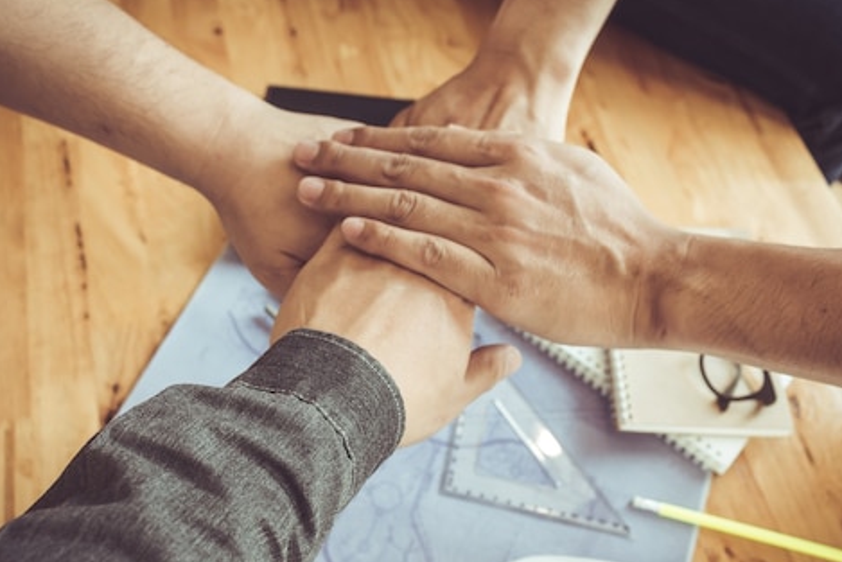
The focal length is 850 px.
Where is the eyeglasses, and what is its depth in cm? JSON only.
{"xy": [736, 381], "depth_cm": 59.6}
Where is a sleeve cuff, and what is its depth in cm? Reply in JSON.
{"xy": [336, 390], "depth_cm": 45.5}
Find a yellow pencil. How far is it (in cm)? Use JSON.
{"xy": [756, 534], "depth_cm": 55.5}
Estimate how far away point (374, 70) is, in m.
0.766
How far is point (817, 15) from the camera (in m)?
0.743
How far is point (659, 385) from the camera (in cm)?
59.8
